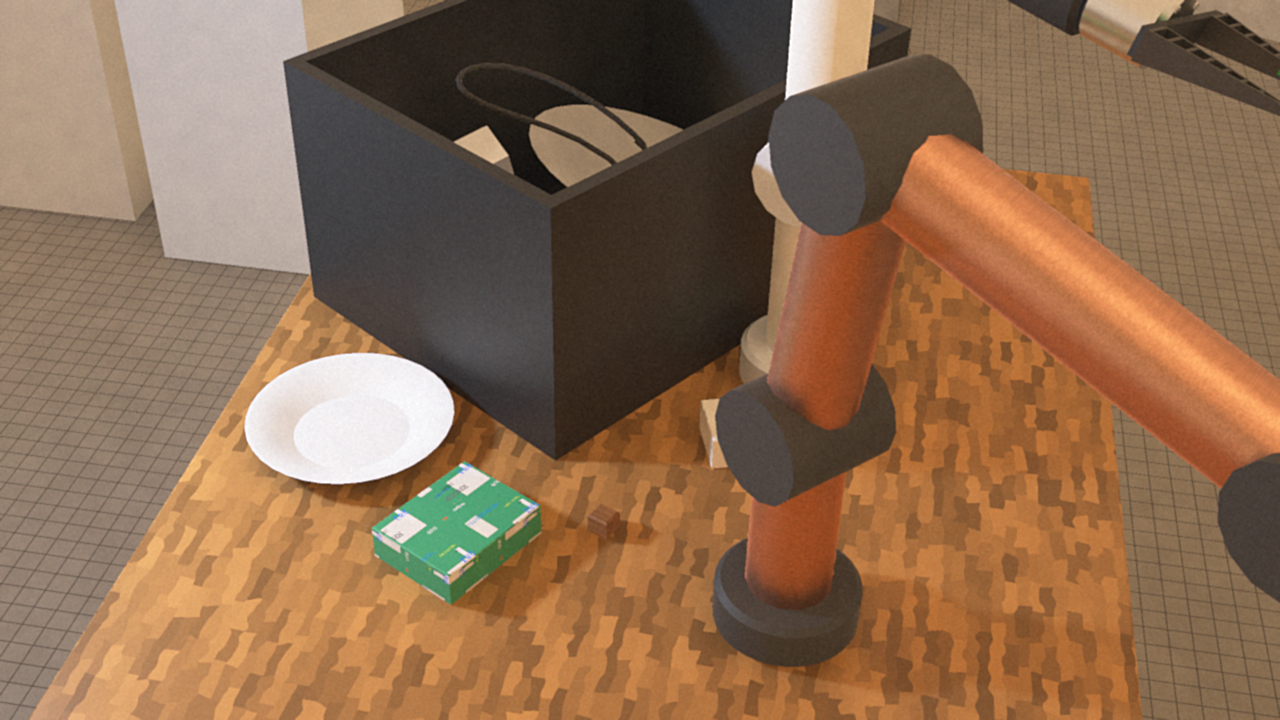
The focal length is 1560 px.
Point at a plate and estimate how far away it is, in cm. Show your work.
Position in the image: (349, 418)
Endpoints: (246, 431), (452, 405)
Apparent size = sqrt((452 - 246)^2 + (431 - 405)^2) = 208 px
True size: about 15.4 cm
Depth = focal length * true size / apparent size = 1560 * 15.4 / 208 = 115.5 cm
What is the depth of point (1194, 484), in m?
2.225
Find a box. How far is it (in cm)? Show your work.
Position in the image: (457, 531)
Endpoints: (402, 573), (509, 488)
Apparent size = sqrt((509 - 402)^2 + (573 - 488)^2) = 137 px
True size: about 9.6 cm
Depth = focal length * true size / apparent size = 1560 * 9.6 / 137 = 109.3 cm
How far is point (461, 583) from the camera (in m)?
1.041
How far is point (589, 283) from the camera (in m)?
1.097
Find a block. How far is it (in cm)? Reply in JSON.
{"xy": [603, 521], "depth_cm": 108.7}
